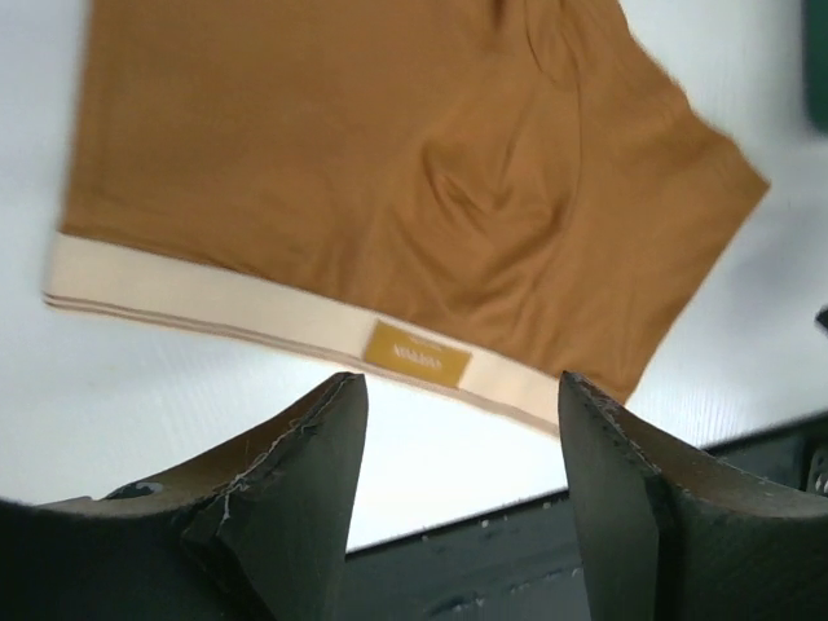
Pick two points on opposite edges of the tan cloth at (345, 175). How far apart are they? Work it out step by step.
Physical size ≈ 35.2 cm
Edge pixels: (78, 132), (728, 238)
Size in pixels = √((728 - 78)² + (238 - 132)²) = 659 px
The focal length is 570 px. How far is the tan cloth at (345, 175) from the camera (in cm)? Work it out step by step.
Depth = focal length · physical size / size in pixels = 570 · 35.2 / 659 = 30.4 cm
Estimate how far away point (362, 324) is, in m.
0.302
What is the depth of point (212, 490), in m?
0.072
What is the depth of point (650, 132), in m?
0.315
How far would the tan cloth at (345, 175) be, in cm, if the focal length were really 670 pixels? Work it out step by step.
Depth = focal length · physical size / size in pixels = 670 · 35.2 / 659 = 35.8 cm
